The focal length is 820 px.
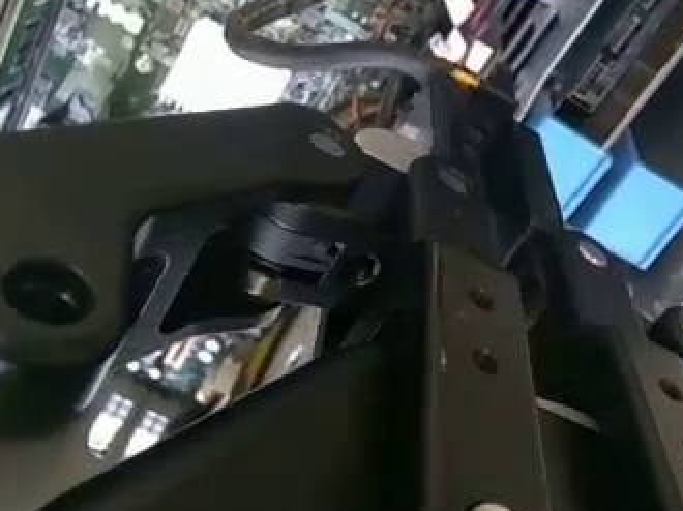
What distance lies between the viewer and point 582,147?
0.664 ft

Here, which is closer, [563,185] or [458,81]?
[458,81]

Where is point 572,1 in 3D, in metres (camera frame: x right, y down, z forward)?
(0.065, -0.072, 0.220)

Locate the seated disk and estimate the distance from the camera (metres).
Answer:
(665, 23), 0.187 metres

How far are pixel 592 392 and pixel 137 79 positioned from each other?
311 millimetres

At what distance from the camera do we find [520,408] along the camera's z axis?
8.1cm

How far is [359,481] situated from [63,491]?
0.025 m

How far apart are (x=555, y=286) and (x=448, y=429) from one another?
0.048m

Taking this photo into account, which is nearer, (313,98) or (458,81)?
(458,81)

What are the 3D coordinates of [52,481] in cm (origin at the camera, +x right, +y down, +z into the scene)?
(-2.3, 1.8, 7.1)

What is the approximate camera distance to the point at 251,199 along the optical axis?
10.1 centimetres

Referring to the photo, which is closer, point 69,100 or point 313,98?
point 313,98

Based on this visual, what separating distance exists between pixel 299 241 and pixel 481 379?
0.118 feet

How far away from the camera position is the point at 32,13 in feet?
1.129

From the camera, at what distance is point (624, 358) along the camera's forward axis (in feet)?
0.320

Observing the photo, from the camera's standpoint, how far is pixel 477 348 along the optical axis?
8.6 centimetres

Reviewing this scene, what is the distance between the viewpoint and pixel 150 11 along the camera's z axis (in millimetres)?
351

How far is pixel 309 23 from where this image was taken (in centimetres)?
34.0
